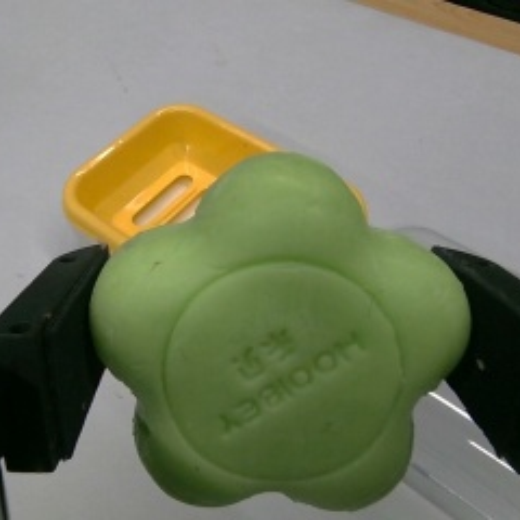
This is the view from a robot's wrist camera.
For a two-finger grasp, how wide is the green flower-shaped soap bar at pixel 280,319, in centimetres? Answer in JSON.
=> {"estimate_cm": 5.5}
